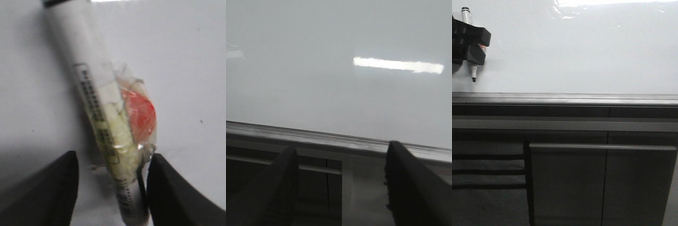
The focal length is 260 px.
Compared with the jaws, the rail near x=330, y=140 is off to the left.
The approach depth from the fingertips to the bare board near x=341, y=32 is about 26.6 cm.
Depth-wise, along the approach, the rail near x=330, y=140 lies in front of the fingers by 23.0 cm.
